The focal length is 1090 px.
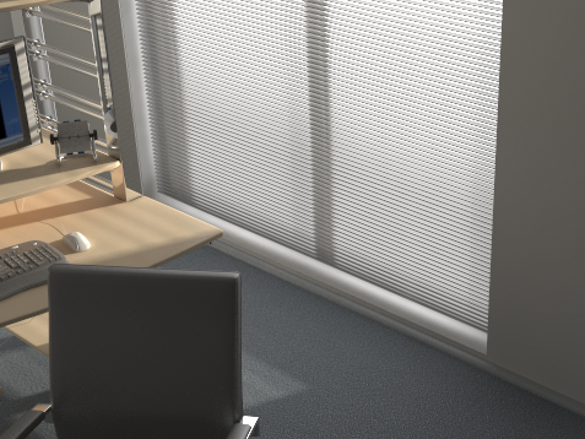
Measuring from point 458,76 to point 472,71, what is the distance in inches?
2.3

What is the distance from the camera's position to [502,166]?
365 centimetres

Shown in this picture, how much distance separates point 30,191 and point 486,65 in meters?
1.55

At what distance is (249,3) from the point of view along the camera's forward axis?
4331mm

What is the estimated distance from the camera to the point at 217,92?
4.69 m

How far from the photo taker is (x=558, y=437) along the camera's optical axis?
12.0 ft

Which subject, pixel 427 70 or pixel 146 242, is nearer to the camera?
pixel 146 242

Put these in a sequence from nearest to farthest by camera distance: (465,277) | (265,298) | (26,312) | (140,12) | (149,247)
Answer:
(26,312) → (149,247) → (465,277) → (265,298) → (140,12)

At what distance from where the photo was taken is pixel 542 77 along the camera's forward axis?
3402mm

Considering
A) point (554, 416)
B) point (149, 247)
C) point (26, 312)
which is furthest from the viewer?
point (554, 416)

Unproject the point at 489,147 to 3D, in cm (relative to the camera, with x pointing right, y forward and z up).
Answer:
(69, 375, 25)

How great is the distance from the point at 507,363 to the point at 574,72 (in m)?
1.18

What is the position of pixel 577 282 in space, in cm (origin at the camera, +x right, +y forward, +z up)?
(95, 360, -21)

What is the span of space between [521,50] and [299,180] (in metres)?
1.35

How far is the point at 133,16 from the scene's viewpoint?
4910 millimetres

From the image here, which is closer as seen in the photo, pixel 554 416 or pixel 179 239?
pixel 179 239

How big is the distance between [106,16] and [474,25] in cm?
120

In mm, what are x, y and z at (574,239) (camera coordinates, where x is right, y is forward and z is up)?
(929, 3544, -66)

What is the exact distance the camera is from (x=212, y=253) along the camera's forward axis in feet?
16.2

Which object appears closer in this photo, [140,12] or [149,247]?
[149,247]

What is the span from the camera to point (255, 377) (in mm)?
4064

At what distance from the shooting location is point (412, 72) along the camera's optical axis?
3.87m

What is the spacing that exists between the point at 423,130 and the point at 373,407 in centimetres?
101
